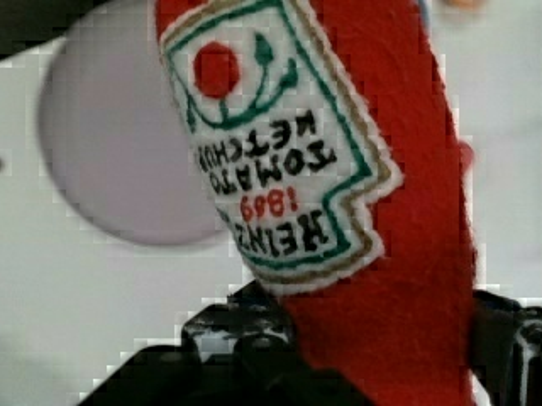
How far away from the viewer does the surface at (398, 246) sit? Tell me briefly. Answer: That's 12.6 cm.
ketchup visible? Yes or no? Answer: yes
